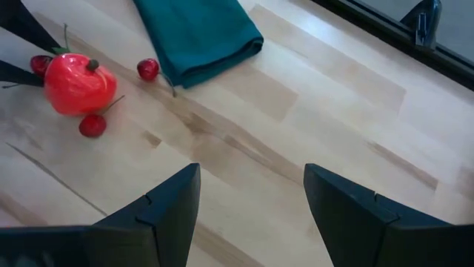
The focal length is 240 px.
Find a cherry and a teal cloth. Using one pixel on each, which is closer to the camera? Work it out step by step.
Cherry: pixel (149, 66), depth: about 25.5 cm
Teal cloth: pixel (203, 32), depth: about 28.5 cm
Comparison: 25.5 < 28.5
Closer: cherry
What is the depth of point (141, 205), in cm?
6.7
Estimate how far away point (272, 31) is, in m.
0.307
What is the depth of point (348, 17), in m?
0.324
